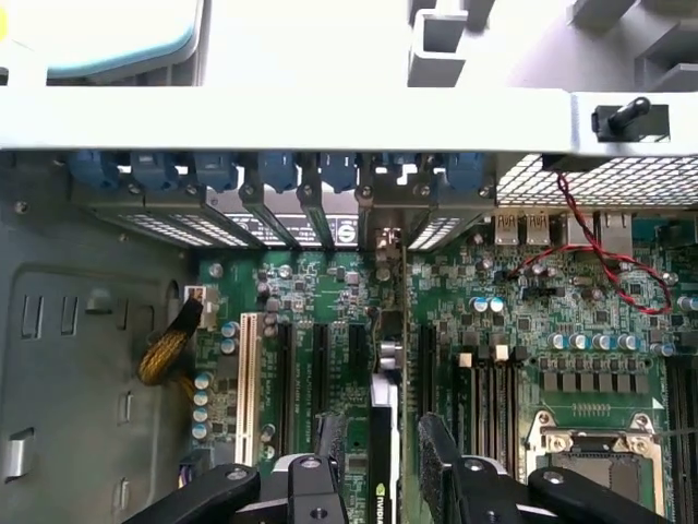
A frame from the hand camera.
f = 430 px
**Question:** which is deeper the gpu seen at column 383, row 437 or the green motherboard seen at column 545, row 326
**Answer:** the green motherboard

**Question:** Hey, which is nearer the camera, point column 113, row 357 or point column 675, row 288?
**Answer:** point column 113, row 357

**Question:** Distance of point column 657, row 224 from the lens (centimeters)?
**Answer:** about 24.6cm

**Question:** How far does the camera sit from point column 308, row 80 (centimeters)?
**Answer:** about 28.9cm

